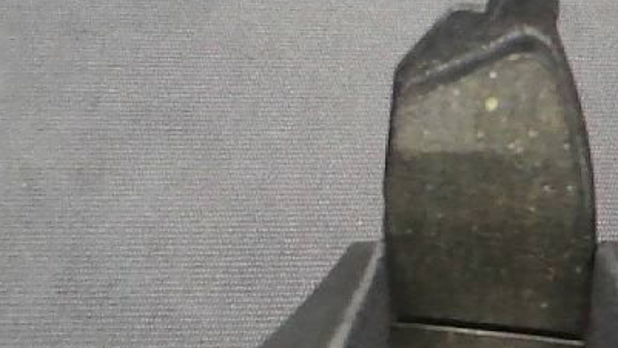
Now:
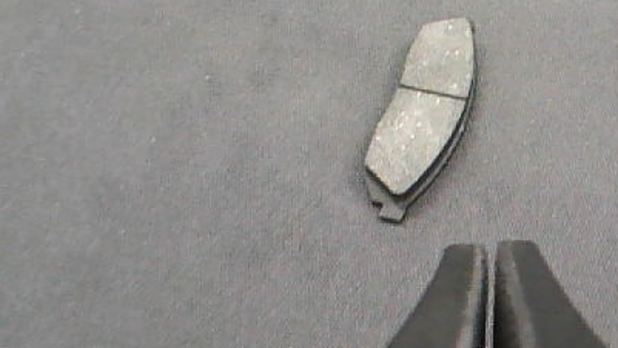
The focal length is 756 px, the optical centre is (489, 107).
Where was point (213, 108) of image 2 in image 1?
[33, 221]
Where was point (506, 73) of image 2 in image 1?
[362, 124]
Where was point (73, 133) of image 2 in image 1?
out of view
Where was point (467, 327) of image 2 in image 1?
on the gripper
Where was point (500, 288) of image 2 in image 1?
on the gripper
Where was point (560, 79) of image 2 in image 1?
hidden
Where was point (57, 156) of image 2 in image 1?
out of view
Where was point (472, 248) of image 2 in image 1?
on the gripper
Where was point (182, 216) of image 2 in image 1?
out of view
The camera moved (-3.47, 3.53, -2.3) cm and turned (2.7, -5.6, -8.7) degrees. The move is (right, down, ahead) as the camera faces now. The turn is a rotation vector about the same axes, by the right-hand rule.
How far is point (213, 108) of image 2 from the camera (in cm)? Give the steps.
Same point in image 1: (33, 221)
Lens distortion: small
With the camera's turn undone = (33, 221) rotated by (-2.7, 5.6, 8.7) degrees = (112, 189)
Shift in x = 112 - 213 = -101 px
Pixels from centre = 112 - 489 = -377 px
Depth = (focal length * move right - pixels from centre * move ahead) / shift = (756 * (-3.47) - (-377) * (-2.3)) / (-101) = (-2623.32 - 867.1) / (-101) = -3490.42 / (-101) = 34.6 cm
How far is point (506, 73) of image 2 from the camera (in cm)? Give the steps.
Same point in image 1: (362, 124)
Lens distortion: small
With the camera's turn undone = (362, 124) rotated by (-2.7, 5.6, 8.7) degrees = (433, 146)
Shift in x = 433 - 506 = -73 px
Pixels from centre = 433 - 489 = -56 px
Depth = (focal length * move right - pixels from centre * move ahead) / shift = (756 * (-3.47) - (-56) * (-2.3)) / (-73) = (-2623.32 - 128.8) / (-73) = -2752.12 / (-73) = 37.7 cm
